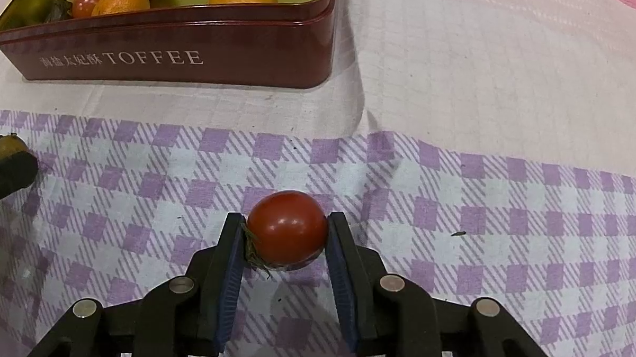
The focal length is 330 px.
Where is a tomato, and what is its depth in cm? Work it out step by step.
Location: (287, 228)
Opposite edges: (246, 230), (327, 230)
Apparent span = 327 − 246 = 81 px
Real span ≈ 2.8 cm
Depth = focal length × real span / apparent span = 330 × 2.8 / 81 = 11.4 cm
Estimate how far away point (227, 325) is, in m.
0.075
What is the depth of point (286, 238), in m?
0.106
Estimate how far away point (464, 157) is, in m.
0.137
